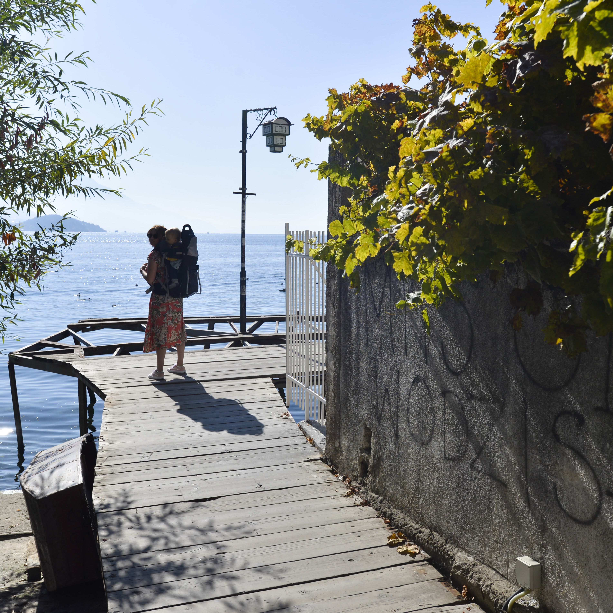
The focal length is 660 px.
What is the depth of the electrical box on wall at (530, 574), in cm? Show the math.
Opposite edges: (528, 556), (528, 589)
Real size ≈ 16.2 cm
Apparent size = 589 - 556 = 33 px
Depth = focal length · real size / apparent size = 660 · 16.2 / 33 = 324.0 cm
